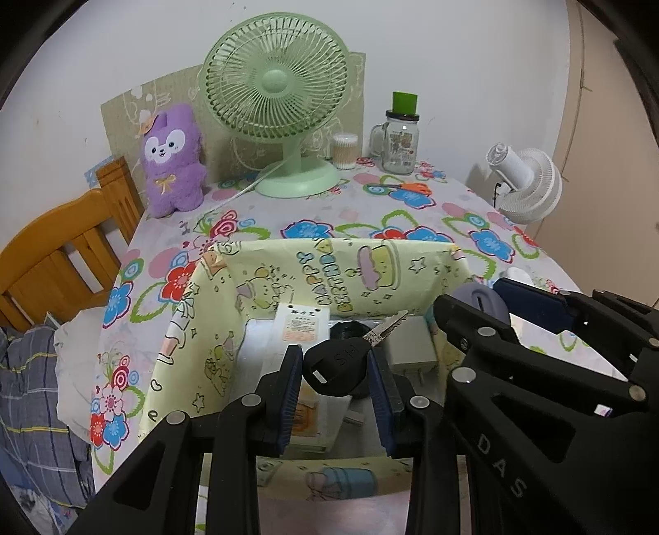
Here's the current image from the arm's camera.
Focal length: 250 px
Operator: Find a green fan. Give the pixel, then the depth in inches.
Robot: x=276, y=82, 9 inches
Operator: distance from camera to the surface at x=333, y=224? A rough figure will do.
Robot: 14 inches
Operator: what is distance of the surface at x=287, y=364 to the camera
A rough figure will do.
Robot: 4 inches
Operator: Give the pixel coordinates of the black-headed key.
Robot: x=335, y=366
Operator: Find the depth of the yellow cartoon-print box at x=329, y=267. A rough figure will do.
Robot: 7 inches
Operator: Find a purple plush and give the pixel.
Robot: x=173, y=158
